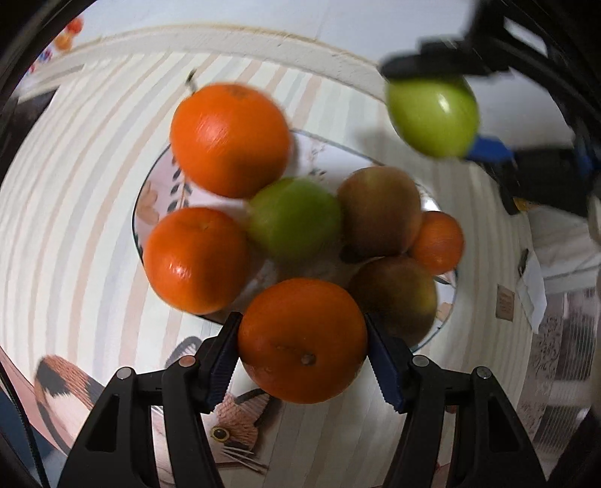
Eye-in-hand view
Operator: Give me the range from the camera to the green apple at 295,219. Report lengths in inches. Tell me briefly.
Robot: From the viewpoint of this photo, the green apple at 295,219 is 4.9 inches away.
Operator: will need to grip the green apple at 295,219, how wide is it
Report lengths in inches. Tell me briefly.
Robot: The green apple at 295,219 has a width of 2.1 inches.
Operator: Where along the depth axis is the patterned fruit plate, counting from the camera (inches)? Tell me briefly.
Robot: The depth of the patterned fruit plate is 7.3 inches.
